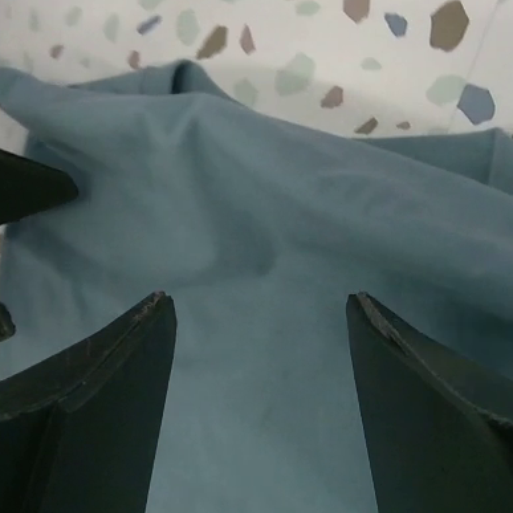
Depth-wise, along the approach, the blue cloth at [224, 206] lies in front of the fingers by 0.063 m.
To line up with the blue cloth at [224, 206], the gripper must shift left.
